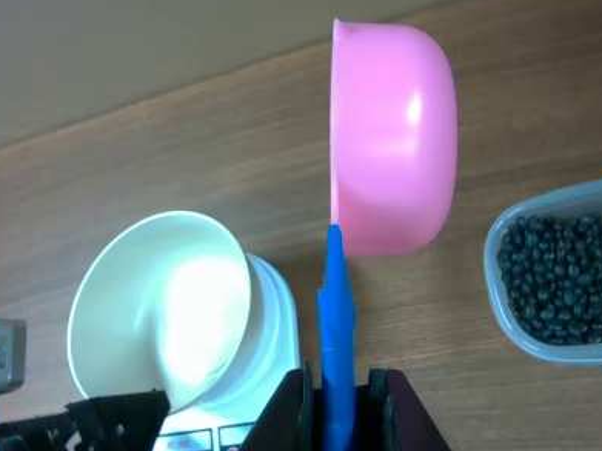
Which is closer to the camera if you compare point [551, 365] and point [220, 196]? -> Point [551, 365]
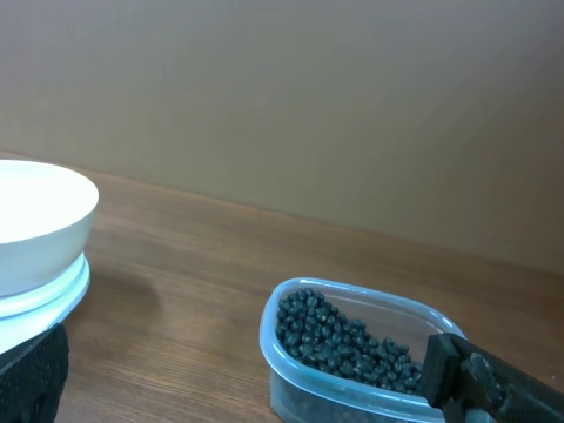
Which is closer to the camera if you compare point [240, 353] and point [213, 225]? -> Point [240, 353]
